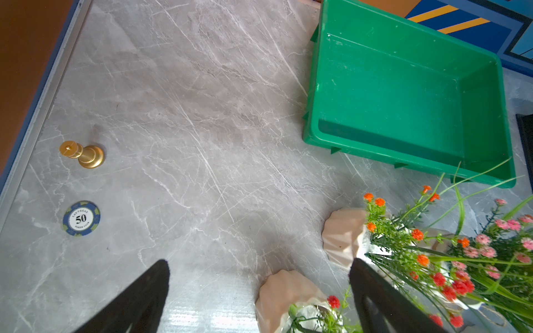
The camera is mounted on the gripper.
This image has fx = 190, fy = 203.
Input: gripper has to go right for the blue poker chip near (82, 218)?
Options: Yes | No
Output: No
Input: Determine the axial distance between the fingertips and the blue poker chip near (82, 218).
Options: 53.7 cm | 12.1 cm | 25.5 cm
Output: 12.1 cm
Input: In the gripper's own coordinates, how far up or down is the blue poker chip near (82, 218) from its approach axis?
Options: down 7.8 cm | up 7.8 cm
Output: down 7.8 cm
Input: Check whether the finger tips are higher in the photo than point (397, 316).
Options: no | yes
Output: yes
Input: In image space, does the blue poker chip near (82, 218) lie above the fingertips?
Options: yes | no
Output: yes
